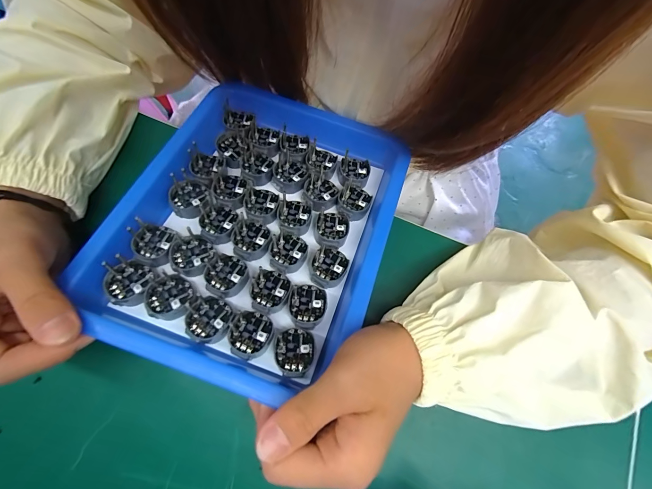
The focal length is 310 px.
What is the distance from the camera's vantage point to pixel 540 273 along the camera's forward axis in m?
0.190

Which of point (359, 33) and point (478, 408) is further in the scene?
point (359, 33)

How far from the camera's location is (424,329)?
17.5cm

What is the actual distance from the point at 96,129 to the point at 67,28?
0.083m

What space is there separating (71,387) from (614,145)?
399 mm

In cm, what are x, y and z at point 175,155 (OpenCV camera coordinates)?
(-11.1, -6.6, 23.3)

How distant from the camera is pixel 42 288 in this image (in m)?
0.161

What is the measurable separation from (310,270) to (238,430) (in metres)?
0.117

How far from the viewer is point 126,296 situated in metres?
0.198

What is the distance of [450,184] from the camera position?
401mm

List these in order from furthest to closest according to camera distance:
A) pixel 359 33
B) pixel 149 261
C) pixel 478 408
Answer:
pixel 359 33 → pixel 149 261 → pixel 478 408

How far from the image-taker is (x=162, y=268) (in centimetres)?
21.6

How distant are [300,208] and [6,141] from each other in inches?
7.37

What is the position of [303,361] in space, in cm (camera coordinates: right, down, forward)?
(-1.3, 7.1, 19.0)

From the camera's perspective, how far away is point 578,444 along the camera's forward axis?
21.3 centimetres

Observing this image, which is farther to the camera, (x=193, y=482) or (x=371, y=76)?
(x=371, y=76)

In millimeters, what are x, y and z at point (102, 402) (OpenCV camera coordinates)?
(-148, 105, 208)

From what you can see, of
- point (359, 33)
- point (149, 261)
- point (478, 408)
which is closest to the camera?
point (478, 408)

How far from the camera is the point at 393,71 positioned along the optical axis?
0.239 m

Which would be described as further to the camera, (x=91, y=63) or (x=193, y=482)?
(x=91, y=63)

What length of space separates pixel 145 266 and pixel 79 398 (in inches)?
3.78

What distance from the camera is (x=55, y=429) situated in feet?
0.664

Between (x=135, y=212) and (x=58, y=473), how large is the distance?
172 millimetres
